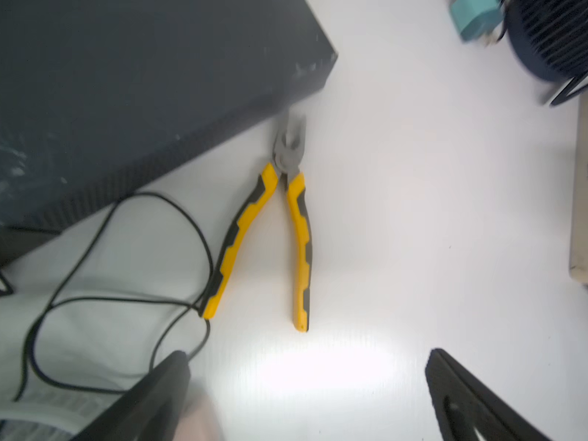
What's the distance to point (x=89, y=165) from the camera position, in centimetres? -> 15.4 centimetres.
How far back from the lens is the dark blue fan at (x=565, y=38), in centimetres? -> 26.7 centimetres.
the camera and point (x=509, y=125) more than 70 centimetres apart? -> No.
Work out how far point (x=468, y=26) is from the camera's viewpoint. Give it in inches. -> 10.8 inches.
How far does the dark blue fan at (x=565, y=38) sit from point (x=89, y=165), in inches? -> 18.9 inches.
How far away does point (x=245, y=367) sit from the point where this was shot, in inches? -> 7.8 inches.
